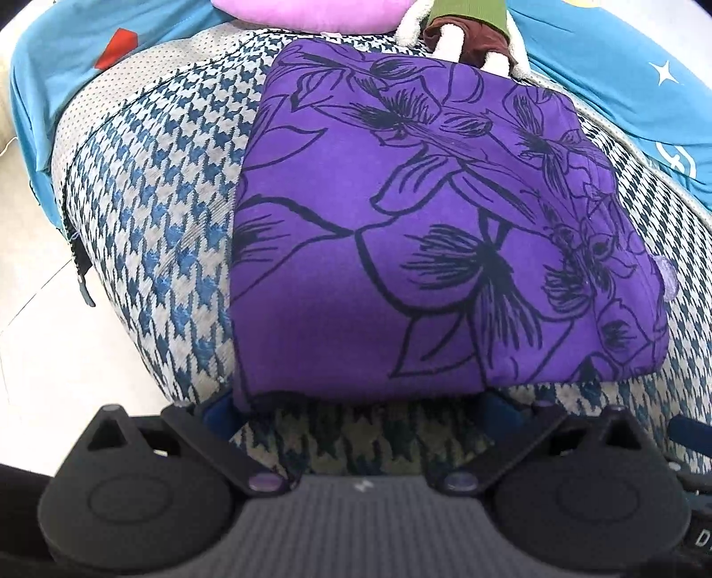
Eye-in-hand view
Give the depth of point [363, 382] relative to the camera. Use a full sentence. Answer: The distance between the camera and point [363, 382] comes out to 0.110 m.
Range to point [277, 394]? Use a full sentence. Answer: The estimated depth of point [277, 394] from the camera is 0.107 m.
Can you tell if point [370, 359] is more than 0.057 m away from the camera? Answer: yes
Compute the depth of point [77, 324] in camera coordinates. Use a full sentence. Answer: The scene depth at point [77, 324] is 0.512 m.
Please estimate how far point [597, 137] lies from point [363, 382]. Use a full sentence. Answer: A straight line from point [597, 137] to point [363, 382] would be 0.390 m long.
